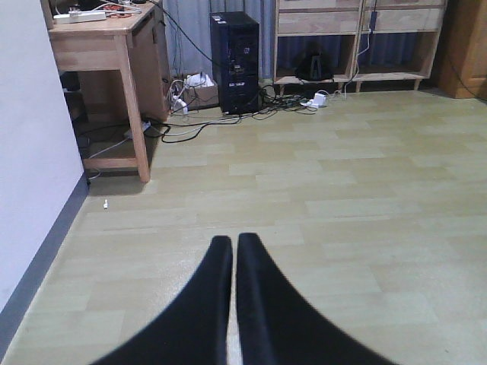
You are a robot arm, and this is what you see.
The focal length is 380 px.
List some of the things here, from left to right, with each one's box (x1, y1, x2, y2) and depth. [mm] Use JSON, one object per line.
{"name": "wooden desk", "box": [49, 3, 168, 182], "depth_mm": 1566}
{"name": "white power strip", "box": [53, 11, 107, 24], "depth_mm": 1631}
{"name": "wooden cabinet", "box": [78, 7, 170, 123], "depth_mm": 2438}
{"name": "white power adapter", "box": [173, 97, 189, 115], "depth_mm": 2674}
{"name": "cardboard box", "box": [183, 80, 219, 110], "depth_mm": 2700}
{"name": "black computer tower", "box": [210, 11, 259, 114], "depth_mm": 2363}
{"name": "wooden cabinet", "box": [274, 0, 446, 90], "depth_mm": 3049}
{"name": "wooden shelf", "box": [274, 75, 349, 85], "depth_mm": 2910}
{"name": "black backpack", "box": [295, 53, 333, 81], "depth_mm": 2851}
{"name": "white power adapter", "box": [301, 93, 326, 109], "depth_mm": 2718}
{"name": "small white object", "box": [313, 93, 326, 106], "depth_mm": 2718}
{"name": "wooden shelf", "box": [354, 71, 425, 82], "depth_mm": 2942}
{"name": "wooden cabinet", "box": [434, 0, 487, 98], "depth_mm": 2716}

